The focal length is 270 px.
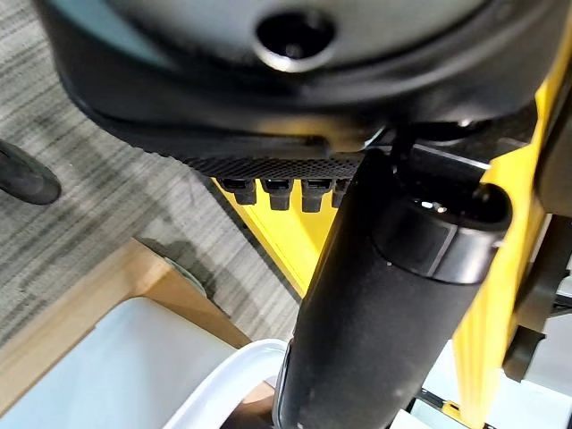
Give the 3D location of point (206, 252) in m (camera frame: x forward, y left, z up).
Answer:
(0.698, 0.238, -0.067)

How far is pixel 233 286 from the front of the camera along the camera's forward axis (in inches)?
30.79

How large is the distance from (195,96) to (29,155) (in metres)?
0.600

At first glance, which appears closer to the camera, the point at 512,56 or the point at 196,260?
the point at 512,56

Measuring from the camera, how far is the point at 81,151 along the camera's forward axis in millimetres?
494

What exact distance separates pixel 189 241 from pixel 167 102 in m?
0.662

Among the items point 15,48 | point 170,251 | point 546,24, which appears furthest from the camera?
point 170,251

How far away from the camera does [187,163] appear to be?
0.090m

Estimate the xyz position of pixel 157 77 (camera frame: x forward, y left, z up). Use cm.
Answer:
(4.5, 2.3, 2.5)

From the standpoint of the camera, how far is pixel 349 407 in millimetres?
81

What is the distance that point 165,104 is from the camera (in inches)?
1.91

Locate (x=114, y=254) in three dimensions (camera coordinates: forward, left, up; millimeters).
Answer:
(548, 373, -56)

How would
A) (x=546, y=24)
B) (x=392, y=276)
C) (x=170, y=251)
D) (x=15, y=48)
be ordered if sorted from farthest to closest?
(x=170, y=251) → (x=15, y=48) → (x=392, y=276) → (x=546, y=24)

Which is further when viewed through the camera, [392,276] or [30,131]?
[30,131]

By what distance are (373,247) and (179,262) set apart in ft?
2.199

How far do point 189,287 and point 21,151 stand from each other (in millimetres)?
354

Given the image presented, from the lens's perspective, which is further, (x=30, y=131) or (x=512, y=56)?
(x=30, y=131)

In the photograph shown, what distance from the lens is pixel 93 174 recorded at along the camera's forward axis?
20.12 inches

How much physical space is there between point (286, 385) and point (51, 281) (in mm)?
615

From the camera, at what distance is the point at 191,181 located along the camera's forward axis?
63.4cm

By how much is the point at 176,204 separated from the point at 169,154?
611 millimetres

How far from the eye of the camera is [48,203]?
474 mm

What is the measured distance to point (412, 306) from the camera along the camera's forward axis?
0.063 meters
